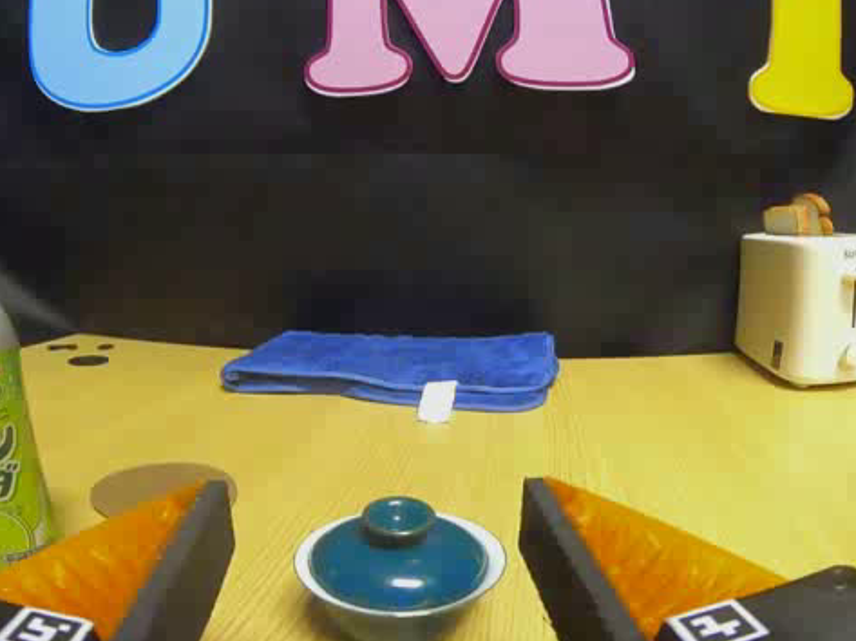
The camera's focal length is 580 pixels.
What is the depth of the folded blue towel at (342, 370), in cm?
63.7
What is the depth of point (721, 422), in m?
0.43
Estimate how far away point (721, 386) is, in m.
0.52
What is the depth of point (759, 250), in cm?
57.7
